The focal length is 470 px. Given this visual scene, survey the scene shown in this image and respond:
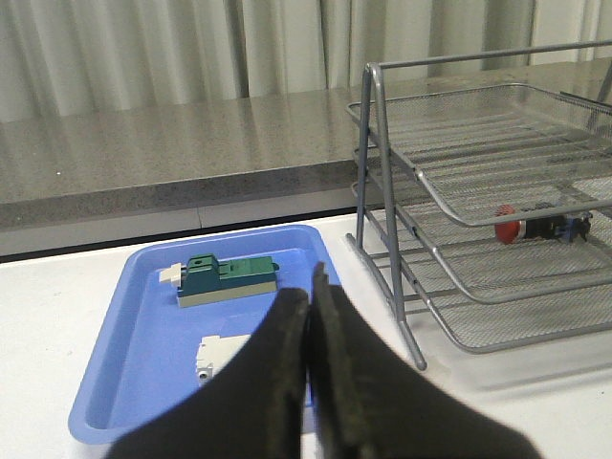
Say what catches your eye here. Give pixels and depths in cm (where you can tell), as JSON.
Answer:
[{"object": "rack", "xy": [478, 230]}, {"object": "blue tray", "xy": [144, 383], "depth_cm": 45.4}]

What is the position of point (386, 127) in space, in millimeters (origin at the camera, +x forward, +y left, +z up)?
(446, -76, 76)

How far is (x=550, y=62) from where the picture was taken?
4.242 feet

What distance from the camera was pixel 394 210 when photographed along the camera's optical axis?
0.463 m

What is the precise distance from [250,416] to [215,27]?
119.7 cm

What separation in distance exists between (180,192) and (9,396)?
13.26 inches

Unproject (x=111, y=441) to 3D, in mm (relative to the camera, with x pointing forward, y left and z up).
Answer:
(361, 149, -178)

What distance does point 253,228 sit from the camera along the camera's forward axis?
70.9 centimetres

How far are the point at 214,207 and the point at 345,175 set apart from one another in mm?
211

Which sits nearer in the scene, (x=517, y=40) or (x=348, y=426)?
(x=348, y=426)

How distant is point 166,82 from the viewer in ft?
3.918

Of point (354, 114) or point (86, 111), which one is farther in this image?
point (86, 111)

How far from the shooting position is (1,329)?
0.556 metres

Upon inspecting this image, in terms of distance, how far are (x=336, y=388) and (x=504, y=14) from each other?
1.397 meters

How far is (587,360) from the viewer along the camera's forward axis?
44.0 cm

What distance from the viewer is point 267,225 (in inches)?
30.02

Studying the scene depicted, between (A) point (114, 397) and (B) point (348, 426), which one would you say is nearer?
(B) point (348, 426)

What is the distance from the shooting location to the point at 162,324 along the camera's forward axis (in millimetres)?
536
